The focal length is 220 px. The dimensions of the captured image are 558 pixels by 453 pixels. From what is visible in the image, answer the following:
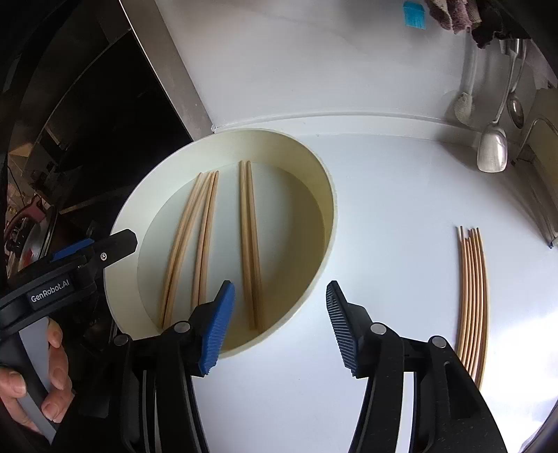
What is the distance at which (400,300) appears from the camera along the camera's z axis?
19.6 centimetres

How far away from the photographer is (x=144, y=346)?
0.07 m

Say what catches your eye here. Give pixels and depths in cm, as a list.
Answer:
- round cream tray [122, 223]: 24.4 cm

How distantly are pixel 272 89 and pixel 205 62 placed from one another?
0.410ft

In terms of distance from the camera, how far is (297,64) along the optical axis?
24.9 cm

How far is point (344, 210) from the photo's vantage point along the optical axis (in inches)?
10.39

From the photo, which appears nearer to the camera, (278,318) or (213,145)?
(278,318)

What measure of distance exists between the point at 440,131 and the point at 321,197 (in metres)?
0.30

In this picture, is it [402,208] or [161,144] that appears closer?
[402,208]

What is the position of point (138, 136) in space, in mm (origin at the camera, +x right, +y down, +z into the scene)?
(-245, -175, 281)

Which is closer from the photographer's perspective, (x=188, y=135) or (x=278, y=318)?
(x=278, y=318)

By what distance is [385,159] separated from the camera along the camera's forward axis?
11.59 inches

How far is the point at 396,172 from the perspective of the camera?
0.28 metres

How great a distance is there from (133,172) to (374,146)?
0.47m

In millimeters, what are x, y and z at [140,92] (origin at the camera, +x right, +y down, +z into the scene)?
(-203, -211, 210)

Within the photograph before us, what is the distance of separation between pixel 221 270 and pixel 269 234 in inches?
2.61

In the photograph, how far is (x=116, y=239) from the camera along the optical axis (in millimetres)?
118

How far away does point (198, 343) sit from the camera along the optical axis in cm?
7.2
